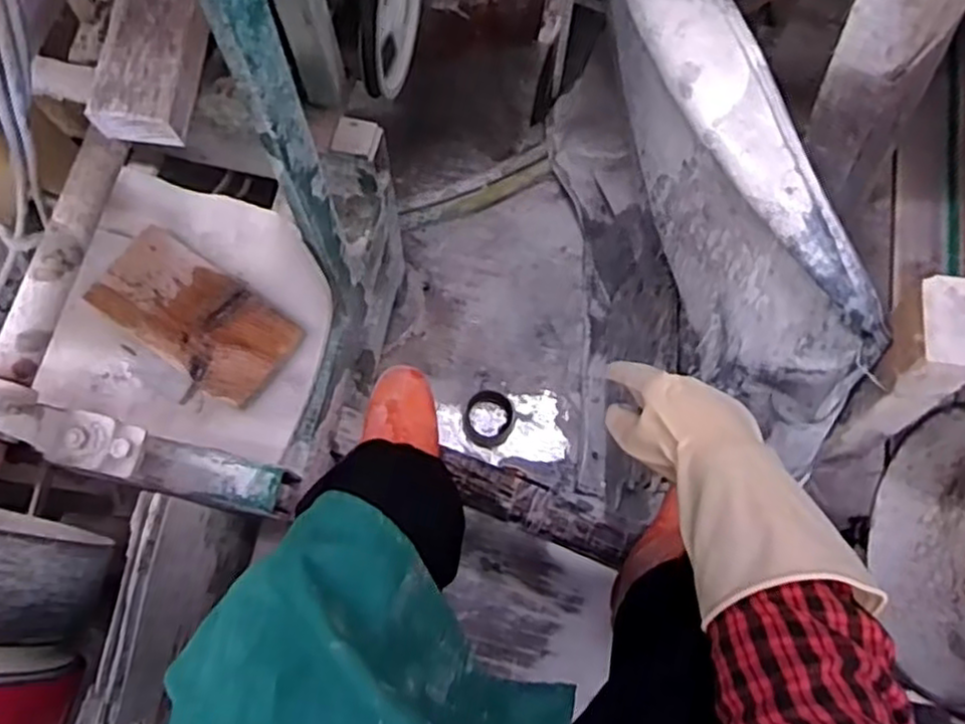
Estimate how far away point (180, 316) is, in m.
0.861
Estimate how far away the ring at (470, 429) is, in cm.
127.1
